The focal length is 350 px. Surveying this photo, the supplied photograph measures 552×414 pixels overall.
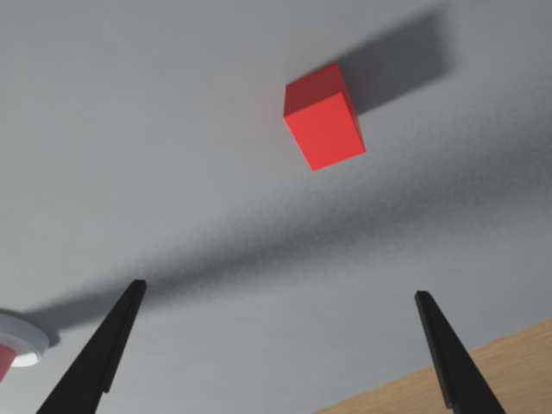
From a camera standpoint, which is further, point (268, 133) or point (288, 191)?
point (288, 191)

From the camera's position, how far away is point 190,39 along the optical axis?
169 mm

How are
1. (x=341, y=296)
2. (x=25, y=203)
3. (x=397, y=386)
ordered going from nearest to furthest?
1. (x=25, y=203)
2. (x=341, y=296)
3. (x=397, y=386)

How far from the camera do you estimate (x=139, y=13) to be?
163 millimetres

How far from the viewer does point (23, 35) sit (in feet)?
0.567

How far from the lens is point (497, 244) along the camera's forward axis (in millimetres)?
254

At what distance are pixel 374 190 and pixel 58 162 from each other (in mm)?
206

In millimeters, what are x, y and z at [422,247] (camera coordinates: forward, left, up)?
(261, -109, -31)

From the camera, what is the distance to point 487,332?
336mm

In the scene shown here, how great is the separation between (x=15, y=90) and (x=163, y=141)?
8.2 cm

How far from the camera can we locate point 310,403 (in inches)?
19.27

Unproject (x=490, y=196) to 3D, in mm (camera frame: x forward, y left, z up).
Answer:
(224, -138, 7)

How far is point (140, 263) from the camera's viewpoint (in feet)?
0.962

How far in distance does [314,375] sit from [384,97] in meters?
0.358

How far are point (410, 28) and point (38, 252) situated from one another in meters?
0.314

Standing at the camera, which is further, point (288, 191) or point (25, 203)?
point (25, 203)

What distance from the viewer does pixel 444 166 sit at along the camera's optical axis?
211 mm
